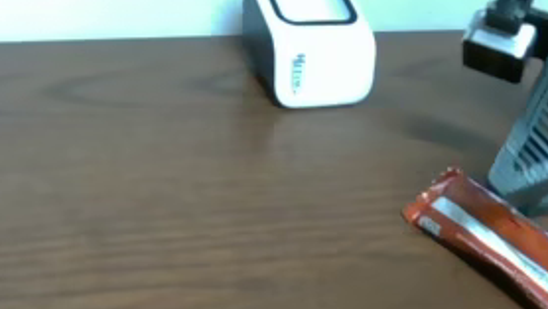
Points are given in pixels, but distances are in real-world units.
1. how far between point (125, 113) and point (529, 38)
295 mm
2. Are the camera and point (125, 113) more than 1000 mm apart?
no
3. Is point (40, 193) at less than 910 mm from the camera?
yes
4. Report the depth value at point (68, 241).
372 mm
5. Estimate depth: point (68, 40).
604 mm
